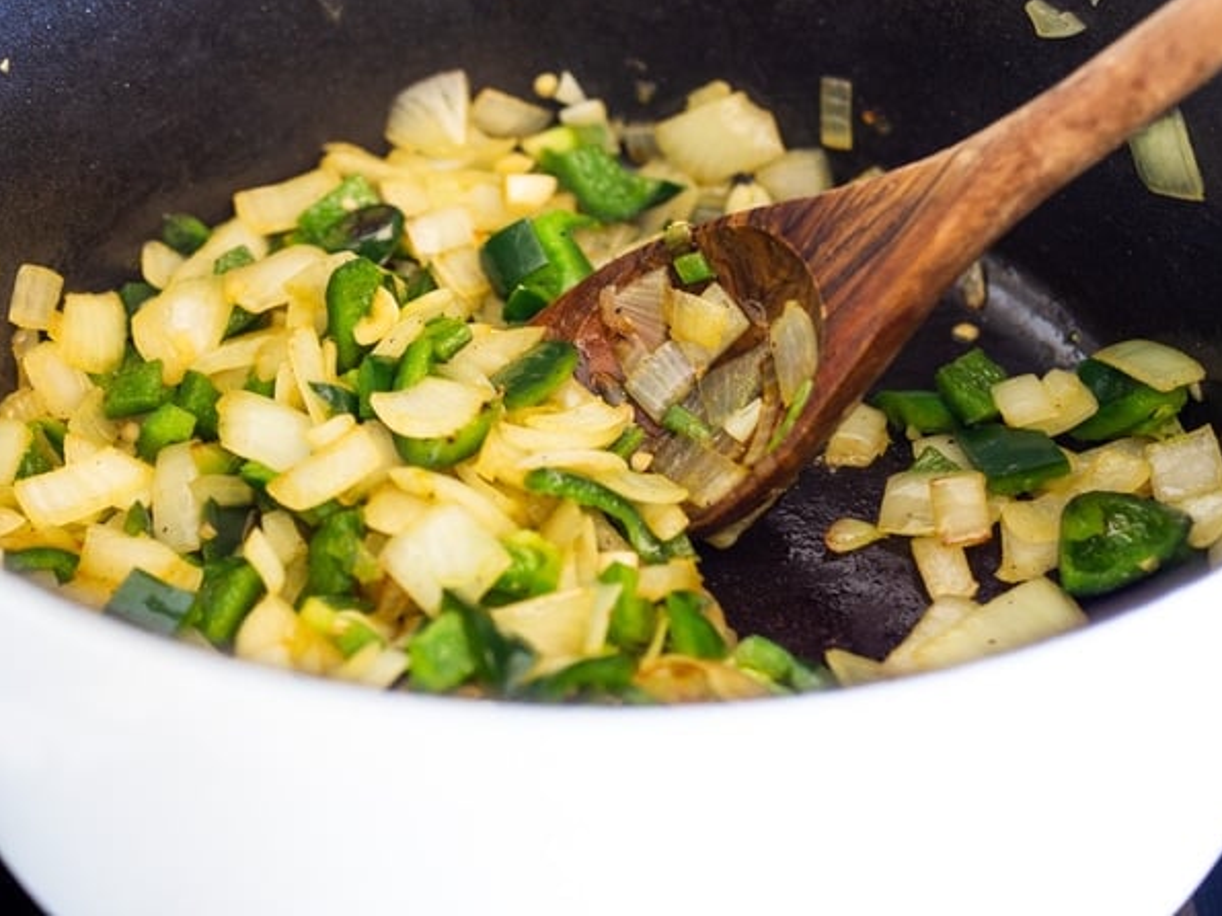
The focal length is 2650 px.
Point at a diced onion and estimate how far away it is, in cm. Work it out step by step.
Pixel: (1003, 625)
Edges: (912, 658), (1073, 600)
Span in the image = √((1073 - 912)² + (658 - 600)²) = 171 px
Actual span ≈ 2.7 cm
Distance from the camera = focal length · actual span / span in the image = 2650 · 2.7 / 171 = 41.8 cm
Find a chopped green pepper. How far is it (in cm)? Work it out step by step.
Pixel: (604, 183)
Edges: (539, 157), (664, 202)
Span in the image = √((664 - 539)² + (202 - 157)²) = 133 px
Actual span ≈ 2.5 cm
Distance from the camera = focal length · actual span / span in the image = 2650 · 2.5 / 133 = 49.8 cm
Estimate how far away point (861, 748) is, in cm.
32.1
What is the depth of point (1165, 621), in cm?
32.2
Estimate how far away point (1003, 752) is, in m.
0.330
